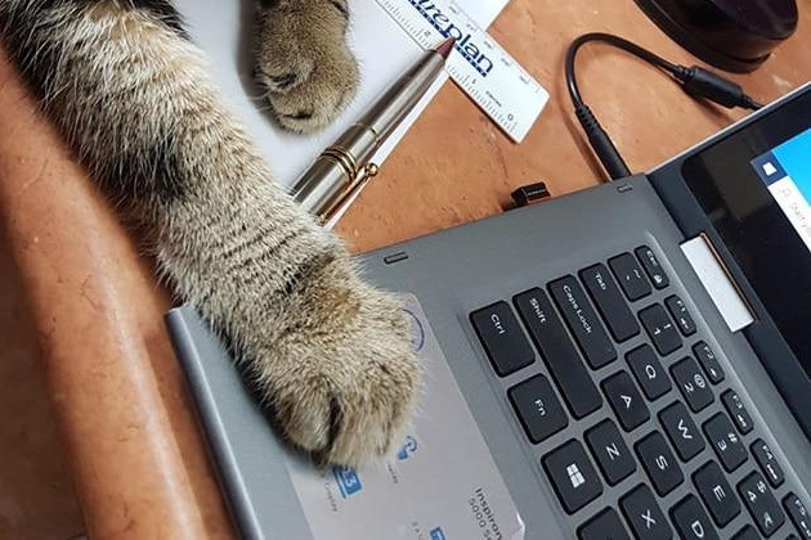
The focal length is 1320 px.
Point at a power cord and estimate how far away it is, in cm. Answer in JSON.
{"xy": [681, 75], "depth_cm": 50.4}
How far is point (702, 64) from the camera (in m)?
0.52
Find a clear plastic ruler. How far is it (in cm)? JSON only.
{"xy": [471, 39], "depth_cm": 46.4}
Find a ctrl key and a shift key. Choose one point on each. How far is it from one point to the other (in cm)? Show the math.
Ctrl key: at (502, 338), depth ≈ 38.9 cm
Shift key: at (559, 352), depth ≈ 39.8 cm
Gap in the image plane ≈ 1.9 cm
Depth gap = 39.8 - 38.9 = 0.9 cm
Total distance = sqrt(gap in the image plane^2 + depth gap^2) = sqrt(1.9^2 + 0.9^2) = 2.1 cm
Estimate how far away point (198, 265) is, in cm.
37.4
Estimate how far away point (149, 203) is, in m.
0.37
